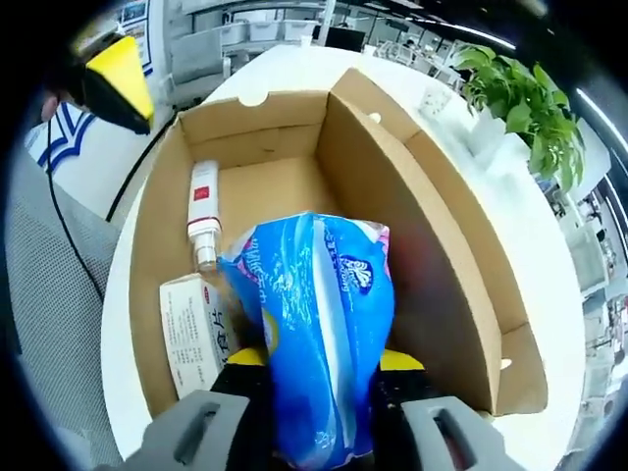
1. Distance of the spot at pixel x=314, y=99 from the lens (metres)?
0.165m
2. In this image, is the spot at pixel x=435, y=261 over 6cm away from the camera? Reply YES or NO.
YES
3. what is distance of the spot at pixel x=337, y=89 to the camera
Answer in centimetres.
16.6cm
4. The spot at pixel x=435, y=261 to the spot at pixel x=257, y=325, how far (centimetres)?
9.9cm
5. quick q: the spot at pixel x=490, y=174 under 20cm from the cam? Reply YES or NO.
NO
